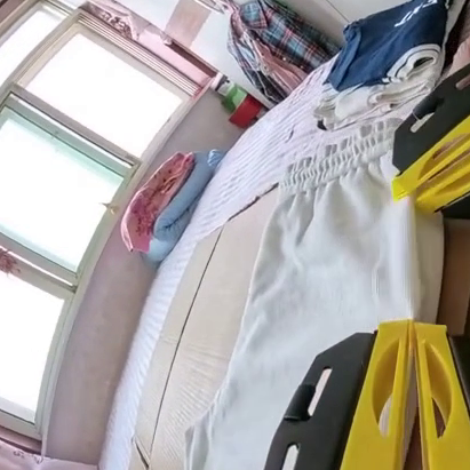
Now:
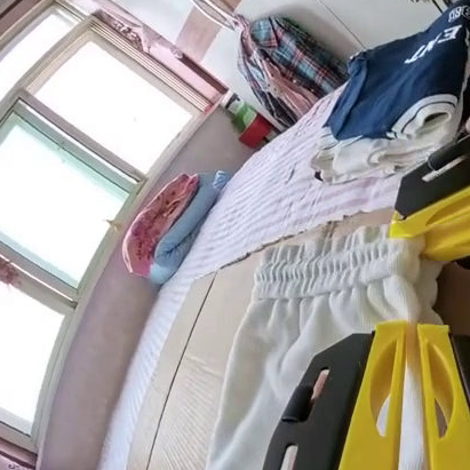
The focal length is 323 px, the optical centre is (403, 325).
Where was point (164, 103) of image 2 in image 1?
[153, 89]
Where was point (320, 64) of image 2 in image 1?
[309, 42]
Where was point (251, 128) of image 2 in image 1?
[241, 108]
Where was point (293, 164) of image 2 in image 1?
[291, 126]
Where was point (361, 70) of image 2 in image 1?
[356, 35]
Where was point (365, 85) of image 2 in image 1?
[360, 45]
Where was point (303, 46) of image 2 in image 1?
[292, 25]
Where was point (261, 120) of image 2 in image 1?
[251, 100]
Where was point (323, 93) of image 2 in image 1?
[312, 68]
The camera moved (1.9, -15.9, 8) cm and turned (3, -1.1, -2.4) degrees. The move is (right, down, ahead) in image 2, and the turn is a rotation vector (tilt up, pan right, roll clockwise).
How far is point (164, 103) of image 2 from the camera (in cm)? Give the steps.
Same point in image 1: (153, 89)
Lens distortion: too large to triangulate
Depth by eye: about 243.1 cm
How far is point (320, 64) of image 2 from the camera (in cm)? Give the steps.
Same point in image 1: (309, 42)
Lens distortion: too large to triangulate
Depth by eye: about 176.5 cm
